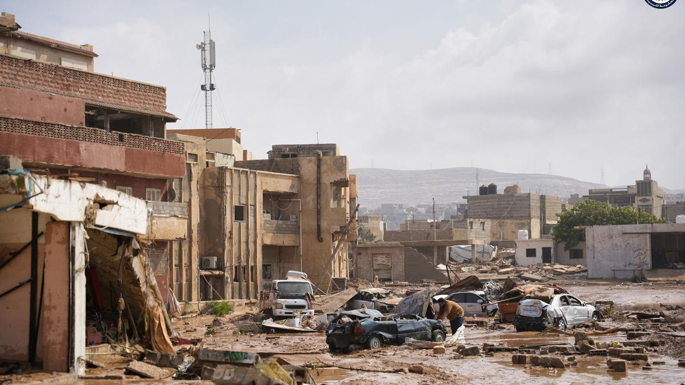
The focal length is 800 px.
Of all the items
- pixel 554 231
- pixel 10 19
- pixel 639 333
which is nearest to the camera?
pixel 639 333

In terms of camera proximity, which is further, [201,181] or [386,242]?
[386,242]

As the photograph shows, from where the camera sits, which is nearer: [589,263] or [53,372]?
[53,372]

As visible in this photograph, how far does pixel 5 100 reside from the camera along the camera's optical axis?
2936 centimetres

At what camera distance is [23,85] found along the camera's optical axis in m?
30.4

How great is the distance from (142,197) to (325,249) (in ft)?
51.6

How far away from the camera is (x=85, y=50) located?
38.1 meters

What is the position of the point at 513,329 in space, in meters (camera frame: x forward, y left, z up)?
(27.55, -5.91, -4.73)

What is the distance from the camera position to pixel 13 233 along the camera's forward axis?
603 inches

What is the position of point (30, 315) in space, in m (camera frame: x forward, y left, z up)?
(15.15, 5.93, -2.33)

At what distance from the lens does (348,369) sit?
58.0ft

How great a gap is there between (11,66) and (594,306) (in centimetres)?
2404

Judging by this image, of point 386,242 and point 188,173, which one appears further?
point 386,242

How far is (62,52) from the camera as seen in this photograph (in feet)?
123

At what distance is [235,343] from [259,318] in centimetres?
690

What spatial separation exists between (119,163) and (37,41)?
27.6ft

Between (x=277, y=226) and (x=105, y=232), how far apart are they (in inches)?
1123

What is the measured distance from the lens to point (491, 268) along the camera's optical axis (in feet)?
224

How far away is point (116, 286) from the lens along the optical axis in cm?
1833

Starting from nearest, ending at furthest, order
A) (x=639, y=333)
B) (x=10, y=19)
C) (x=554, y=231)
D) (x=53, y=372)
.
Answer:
(x=53, y=372) < (x=639, y=333) < (x=10, y=19) < (x=554, y=231)

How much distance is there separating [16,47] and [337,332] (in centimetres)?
2187

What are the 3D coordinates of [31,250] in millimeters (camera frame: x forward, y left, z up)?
(15219, 5943, -1111)

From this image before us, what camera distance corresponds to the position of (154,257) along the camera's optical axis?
33.1 meters
